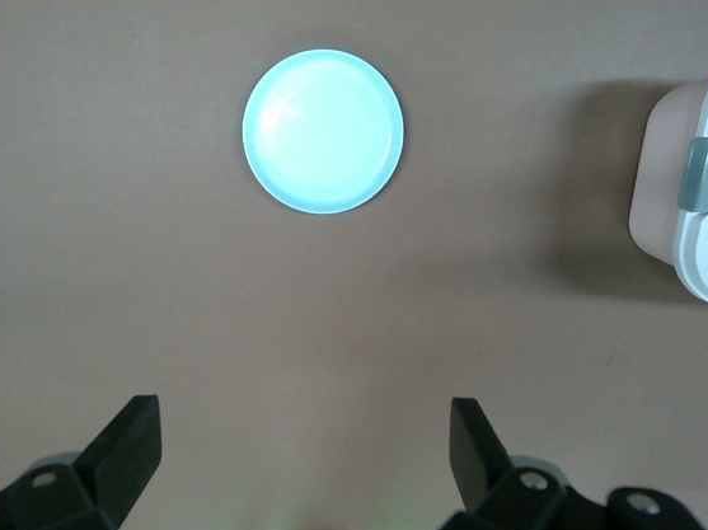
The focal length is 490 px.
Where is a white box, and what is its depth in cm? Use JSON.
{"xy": [701, 203], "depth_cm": 42.7}
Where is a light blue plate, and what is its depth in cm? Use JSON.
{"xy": [322, 132], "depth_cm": 57.5}
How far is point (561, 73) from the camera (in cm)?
55.5
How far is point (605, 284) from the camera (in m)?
0.602
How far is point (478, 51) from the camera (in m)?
0.554
